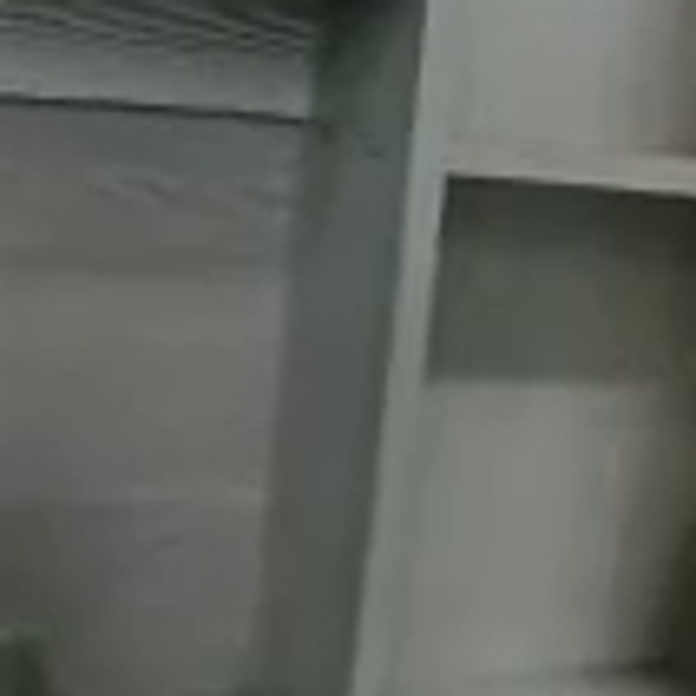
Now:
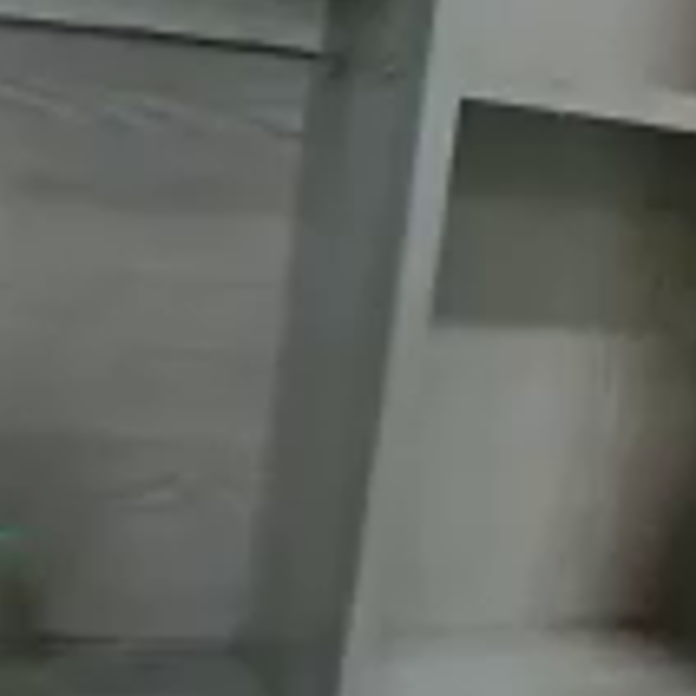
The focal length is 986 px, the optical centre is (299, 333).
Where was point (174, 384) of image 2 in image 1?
[172, 450]
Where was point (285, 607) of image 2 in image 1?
[289, 666]
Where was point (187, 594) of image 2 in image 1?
[191, 656]
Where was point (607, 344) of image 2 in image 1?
[603, 393]
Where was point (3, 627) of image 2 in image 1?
[10, 694]
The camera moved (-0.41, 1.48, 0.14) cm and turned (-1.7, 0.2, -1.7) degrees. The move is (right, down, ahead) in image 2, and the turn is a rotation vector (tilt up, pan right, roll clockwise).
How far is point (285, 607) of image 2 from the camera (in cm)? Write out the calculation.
Match in image 1: (289, 666)
Lens distortion: too large to triangulate
Depth ≈ 40.1 cm
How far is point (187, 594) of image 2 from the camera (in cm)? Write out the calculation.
Match in image 1: (191, 656)
Lens distortion: too large to triangulate
Depth ≈ 45.5 cm
